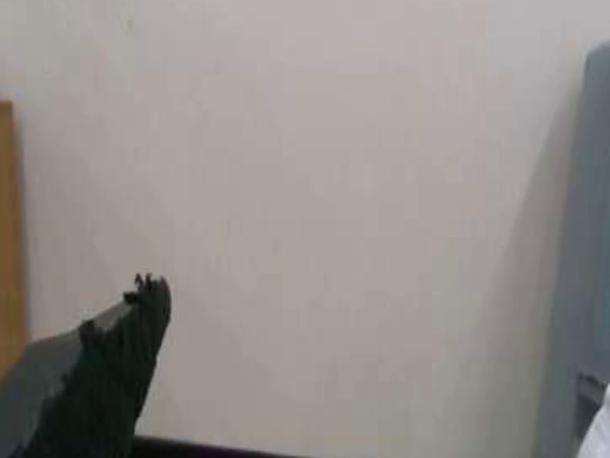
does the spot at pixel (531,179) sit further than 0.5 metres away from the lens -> yep
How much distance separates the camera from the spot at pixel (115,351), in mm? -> Maybe 100 millimetres.
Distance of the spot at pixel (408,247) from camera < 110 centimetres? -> yep
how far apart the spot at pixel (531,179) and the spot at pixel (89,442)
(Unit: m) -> That's roughly 0.811 metres.
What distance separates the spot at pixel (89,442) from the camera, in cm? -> Around 9.0 centimetres.
